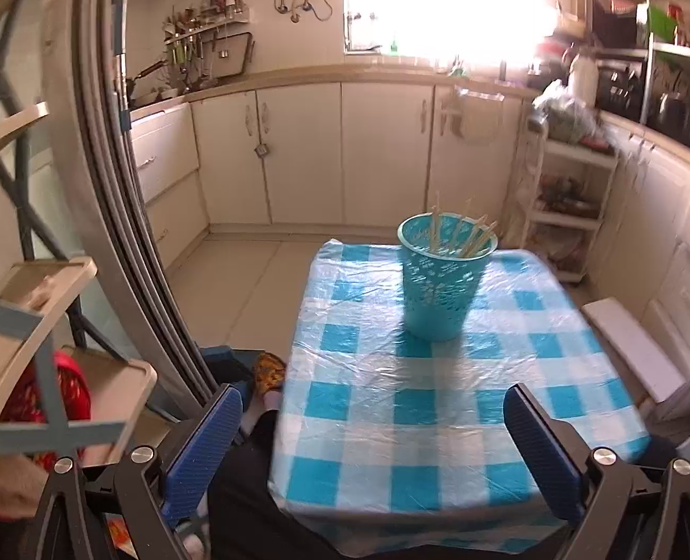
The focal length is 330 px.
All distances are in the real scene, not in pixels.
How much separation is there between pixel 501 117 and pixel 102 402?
134.3 centimetres

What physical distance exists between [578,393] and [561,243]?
1029 millimetres

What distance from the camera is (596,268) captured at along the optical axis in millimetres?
1065

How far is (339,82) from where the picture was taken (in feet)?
3.720

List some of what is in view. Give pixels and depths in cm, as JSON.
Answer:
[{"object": "turquoise basket", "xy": [444, 290], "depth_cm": 40.7}]

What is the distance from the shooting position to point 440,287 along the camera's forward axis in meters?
0.404

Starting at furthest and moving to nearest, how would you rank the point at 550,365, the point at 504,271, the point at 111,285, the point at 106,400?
the point at 504,271 → the point at 550,365 → the point at 111,285 → the point at 106,400

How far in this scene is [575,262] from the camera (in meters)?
1.158

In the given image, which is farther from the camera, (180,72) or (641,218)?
(180,72)

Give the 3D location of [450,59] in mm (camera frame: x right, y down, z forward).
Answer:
(545, -1225, 1412)

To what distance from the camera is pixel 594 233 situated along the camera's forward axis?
1045mm

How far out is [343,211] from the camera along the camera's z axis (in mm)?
1489

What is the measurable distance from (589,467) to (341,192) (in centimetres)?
144.9

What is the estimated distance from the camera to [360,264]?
63.8cm

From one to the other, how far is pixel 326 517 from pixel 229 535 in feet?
0.357

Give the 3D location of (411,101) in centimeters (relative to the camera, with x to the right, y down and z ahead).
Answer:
(25.1, -71.4, 113.5)

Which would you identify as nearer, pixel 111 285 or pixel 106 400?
pixel 106 400

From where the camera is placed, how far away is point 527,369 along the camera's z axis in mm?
413
